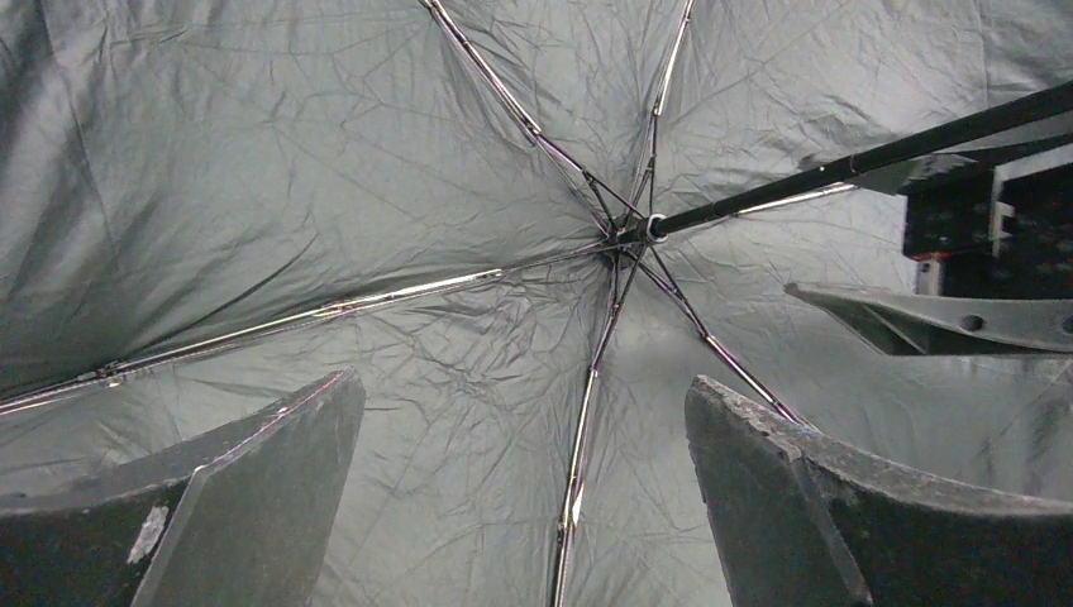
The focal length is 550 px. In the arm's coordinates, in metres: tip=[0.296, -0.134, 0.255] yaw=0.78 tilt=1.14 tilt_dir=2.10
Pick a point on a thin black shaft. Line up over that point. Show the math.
Thin black shaft: pixel (1044, 104)
Where the gripper would land: (346, 398)
Gap right in the image ≈ 0.207 m
Gap up in the image ≈ 0.111 m
Image right, in the arm's axes = (cos(yaw), sin(yaw)) = (cos(0.78), sin(0.78)) = (0.711, 0.703)
Image up, in the arm's axes = (-sin(yaw), cos(yaw)) = (-0.703, 0.711)
Move = gap right × image right + gap up × image up = 0.207 × (0.711, 0.703) + 0.111 × (-0.703, 0.711) = (0.069, 0.224) m
Target = tip + move = (0.296, -0.134) + (0.069, 0.224) = (0.365, 0.090) m
Length of the move = √(0.069² + 0.224²) = 0.234 m
Lined up before moving (within 0.02 m)? 0.234 ≥ 0.02, so no
